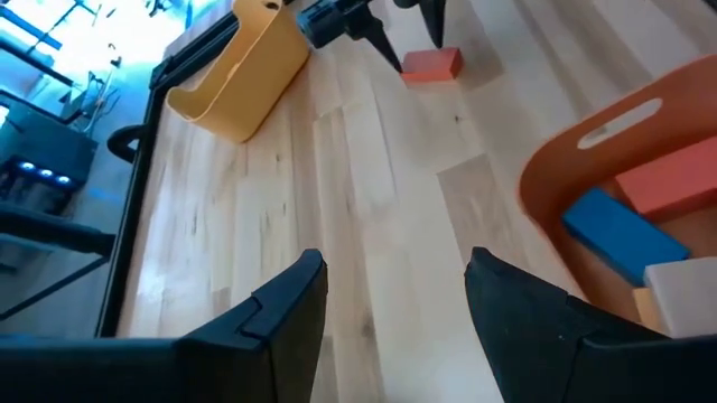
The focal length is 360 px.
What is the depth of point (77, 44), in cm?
343.8
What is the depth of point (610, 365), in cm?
5.2
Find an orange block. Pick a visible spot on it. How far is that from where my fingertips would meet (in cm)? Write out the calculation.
Where the fingertips would meet: pixel (395, 268), depth ≈ 11.0 cm
Orange block: pixel (434, 65), depth ≈ 37.0 cm
Forward = object depth − fingertip depth = 37.0 − 11.0 = 26.0 cm
Right of the fingertips ≈ 6.4 cm
Down from the fingertips ≈ -16.2 cm
Distance = √(forward² + right² + down²) = √(26.0² + 6.4² + (-16.2)²) = 31.3 cm
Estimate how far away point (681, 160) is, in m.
0.212
